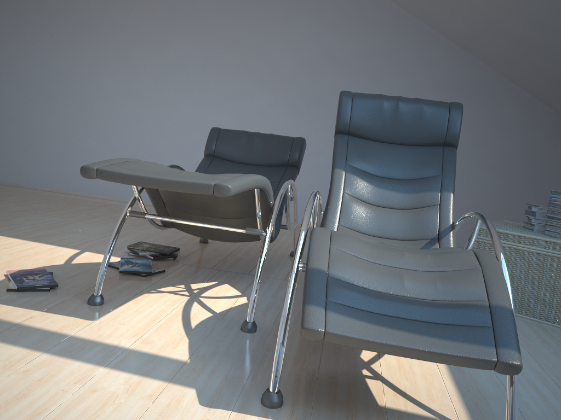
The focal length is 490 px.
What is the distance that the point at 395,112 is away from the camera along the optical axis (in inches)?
114

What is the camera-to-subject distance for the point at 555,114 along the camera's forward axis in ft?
16.2

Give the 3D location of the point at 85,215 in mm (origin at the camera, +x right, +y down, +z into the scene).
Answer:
(-1844, 54, 4601)

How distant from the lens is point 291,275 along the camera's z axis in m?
1.78

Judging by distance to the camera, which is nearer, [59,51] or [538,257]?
[538,257]

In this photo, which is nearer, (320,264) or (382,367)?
(320,264)

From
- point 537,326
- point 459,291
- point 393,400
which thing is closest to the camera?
point 459,291

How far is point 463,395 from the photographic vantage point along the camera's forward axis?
1.86 m

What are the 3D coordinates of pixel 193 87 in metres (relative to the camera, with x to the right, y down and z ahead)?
(-0.99, -1.39, 5.48)

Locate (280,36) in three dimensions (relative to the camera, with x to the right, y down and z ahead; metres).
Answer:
(0.00, -1.89, 5.28)

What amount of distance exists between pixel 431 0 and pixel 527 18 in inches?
41.3

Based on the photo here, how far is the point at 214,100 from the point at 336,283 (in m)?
4.25

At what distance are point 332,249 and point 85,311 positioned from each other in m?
1.23

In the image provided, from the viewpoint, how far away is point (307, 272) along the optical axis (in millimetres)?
1632

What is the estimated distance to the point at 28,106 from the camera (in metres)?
5.81

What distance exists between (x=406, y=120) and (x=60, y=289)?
6.99ft

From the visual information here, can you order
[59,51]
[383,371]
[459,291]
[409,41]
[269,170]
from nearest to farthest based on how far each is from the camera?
[459,291] → [383,371] → [269,170] → [409,41] → [59,51]

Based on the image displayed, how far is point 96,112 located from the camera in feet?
18.7

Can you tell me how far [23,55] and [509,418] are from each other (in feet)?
20.3

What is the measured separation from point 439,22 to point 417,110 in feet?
7.77

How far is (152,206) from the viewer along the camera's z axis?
5.70m

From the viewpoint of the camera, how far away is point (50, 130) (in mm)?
5799

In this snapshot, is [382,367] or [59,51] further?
[59,51]
